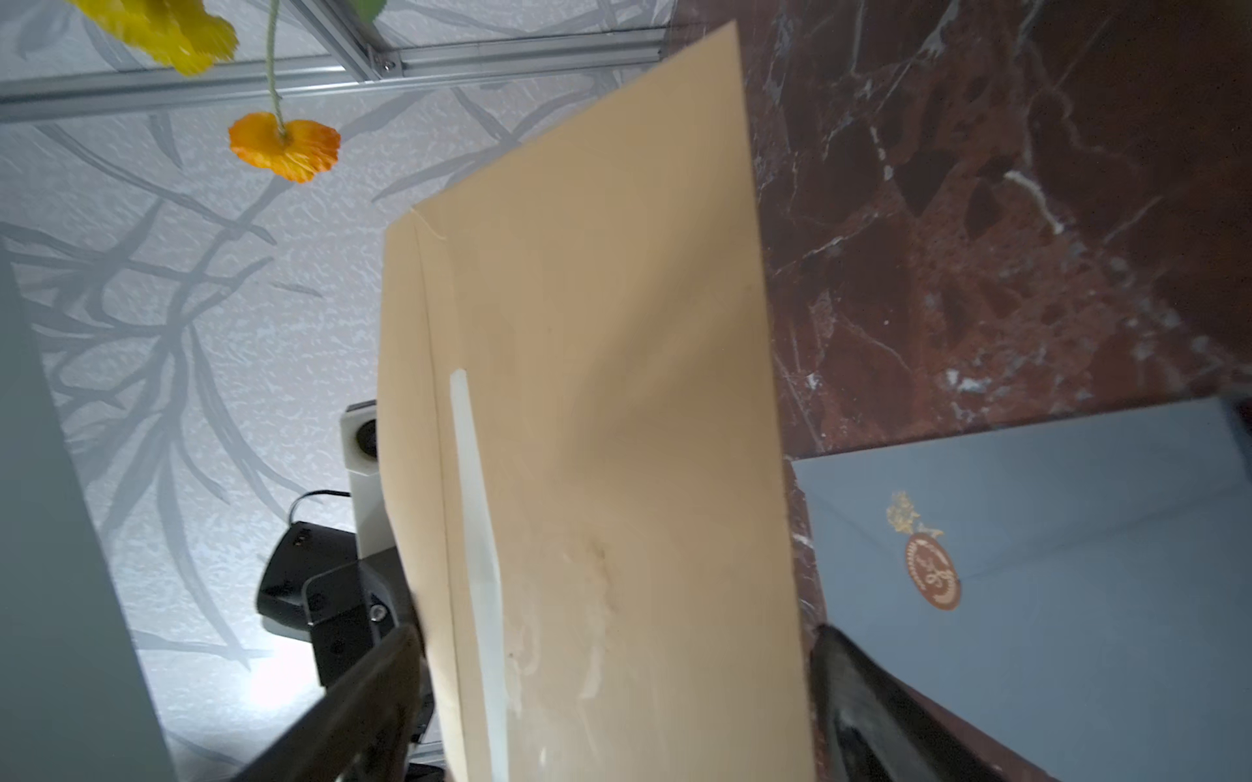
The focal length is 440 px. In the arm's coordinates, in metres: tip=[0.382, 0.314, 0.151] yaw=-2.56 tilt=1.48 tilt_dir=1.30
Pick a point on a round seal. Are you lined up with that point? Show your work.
Round seal: pixel (932, 571)
Going straight down, the gripper lands at: (1240, 558)
Gap right in the image ≈ 0.000 m
Gap up in the image ≈ -0.102 m
Image right, in the arm's axes = (cos(yaw), sin(yaw)) = (cos(-2.56), sin(-2.56)) = (-0.836, -0.549)
Image up, in the arm's axes = (-sin(yaw), cos(yaw)) = (0.549, -0.836)
Move = gap right × image right + gap up × image up = 0.000 × (-0.836, -0.549) + (-0.102) × (0.549, -0.836) = (-0.056, 0.085) m
New position = tip + move = (0.382, 0.314) + (-0.056, 0.085) = (0.326, 0.399) m
Length of the move = √((-0.056)² + 0.085²) = 0.102 m
Lined up (within 0.02 m)? 0.102 ≥ 0.02, so no
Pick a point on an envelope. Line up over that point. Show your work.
Envelope: pixel (1032, 560)
Going straight down, the gripper lands at: (1240, 558)
Gap right in the image ≈ -0.002 m
Gap up in the image ≈ -0.052 m
Image right, in the arm's axes = (cos(yaw), sin(yaw)) = (cos(-2.56), sin(-2.56)) = (-0.836, -0.549)
Image up, in the arm's axes = (-sin(yaw), cos(yaw)) = (0.549, -0.836)
Move = gap right × image right + gap up × image up = -0.002 × (-0.836, -0.549) + (-0.052) × (0.549, -0.836) = (-0.027, 0.045) m
New position = tip + move = (0.382, 0.314) + (-0.027, 0.045) = (0.355, 0.359) m
Length of the move = √((-0.027)² + 0.045²) = 0.052 m
Lined up to begin with (within 0.02 m)? 0.052 ≥ 0.02, so no
